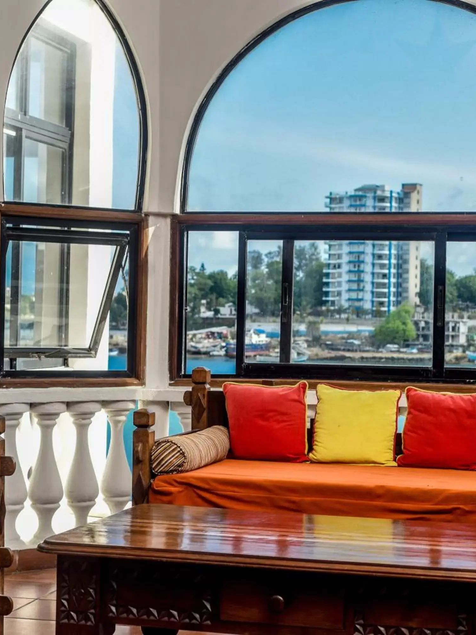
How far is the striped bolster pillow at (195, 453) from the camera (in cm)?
488.7
